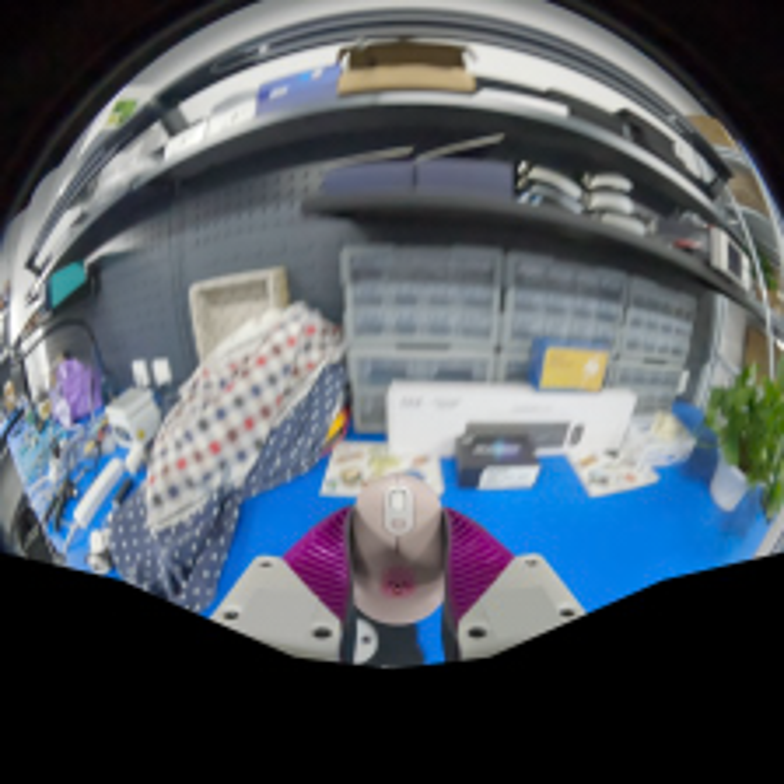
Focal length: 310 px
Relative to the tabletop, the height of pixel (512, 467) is 0.049m.
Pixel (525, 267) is 0.362m above the tabletop.
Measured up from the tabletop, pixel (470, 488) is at 0.000m.
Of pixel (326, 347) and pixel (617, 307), pixel (617, 307) is higher.
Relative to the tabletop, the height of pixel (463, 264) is 0.358m.
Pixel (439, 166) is 0.522m above the tabletop.
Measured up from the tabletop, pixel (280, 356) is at 0.210m.
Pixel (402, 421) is 0.081m above the tabletop.
